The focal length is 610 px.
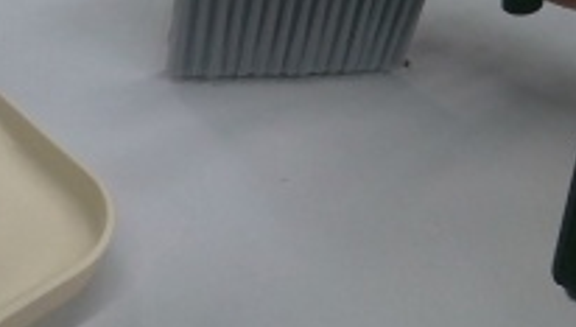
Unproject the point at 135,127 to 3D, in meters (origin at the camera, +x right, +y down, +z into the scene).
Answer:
(-0.071, -0.017, 0.275)

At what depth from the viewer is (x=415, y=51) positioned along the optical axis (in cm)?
41.8

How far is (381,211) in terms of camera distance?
0.934 ft

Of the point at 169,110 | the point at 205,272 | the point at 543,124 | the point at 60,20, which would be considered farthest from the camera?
the point at 543,124

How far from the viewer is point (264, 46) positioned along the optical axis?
32.2cm

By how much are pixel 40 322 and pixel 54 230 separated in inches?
1.50

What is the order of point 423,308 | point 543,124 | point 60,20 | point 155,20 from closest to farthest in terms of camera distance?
1. point 423,308
2. point 60,20
3. point 155,20
4. point 543,124

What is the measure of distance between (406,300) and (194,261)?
0.09 meters

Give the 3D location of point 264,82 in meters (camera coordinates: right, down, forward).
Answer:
(-0.014, -0.045, 0.335)

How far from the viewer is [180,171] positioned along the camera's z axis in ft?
0.86

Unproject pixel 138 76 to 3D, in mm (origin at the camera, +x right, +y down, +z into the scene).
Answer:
(-77, -45, 305)

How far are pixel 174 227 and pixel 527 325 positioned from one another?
0.477ft

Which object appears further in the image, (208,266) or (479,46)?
(479,46)

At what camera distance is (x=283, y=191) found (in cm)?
27.4

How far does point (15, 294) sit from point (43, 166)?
0.06 m

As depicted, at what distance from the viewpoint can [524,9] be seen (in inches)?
15.64

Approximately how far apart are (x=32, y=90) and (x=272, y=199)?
0.12m

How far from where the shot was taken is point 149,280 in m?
0.21

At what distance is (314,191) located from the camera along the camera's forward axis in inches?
11.03

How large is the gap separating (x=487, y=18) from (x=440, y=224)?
0.880 feet

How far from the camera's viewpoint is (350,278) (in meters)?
0.25

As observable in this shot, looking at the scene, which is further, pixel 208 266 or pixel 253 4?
pixel 253 4
